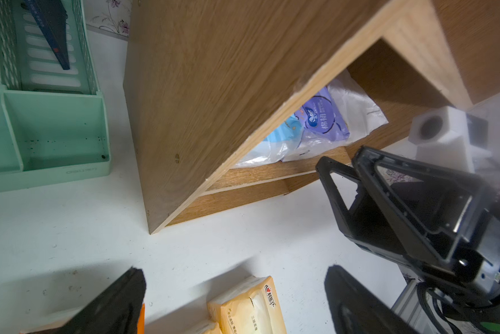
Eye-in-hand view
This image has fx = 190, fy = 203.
(1) how far ahead along the gripper direction is the purple pack seen at column 318, row 115
[inches] Leave out the unit.
Solution: 6.7
(2) I need to know whether the cream-yellow bottom pack seen at column 246, row 311 is less than 5 in from the hand's fingertips. True or false?
Solution: False
(3) how to center the jaws on the purple pack seen at column 318, row 115? left or right, up or down, how much
[inches]
Solution: right 3.9 and up 1.4
